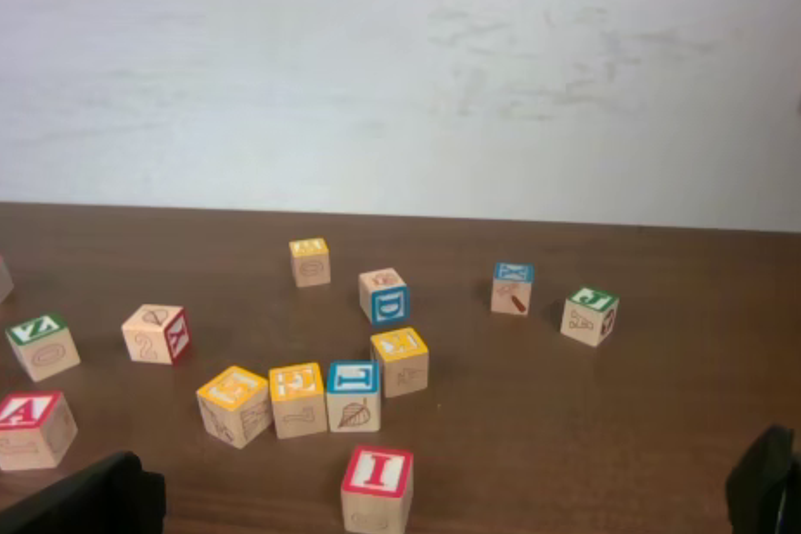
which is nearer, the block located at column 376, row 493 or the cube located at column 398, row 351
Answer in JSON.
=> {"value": "block"}
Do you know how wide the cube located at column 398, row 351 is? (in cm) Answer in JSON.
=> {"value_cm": 3.1}
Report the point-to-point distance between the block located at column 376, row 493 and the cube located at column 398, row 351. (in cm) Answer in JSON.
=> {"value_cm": 11.0}
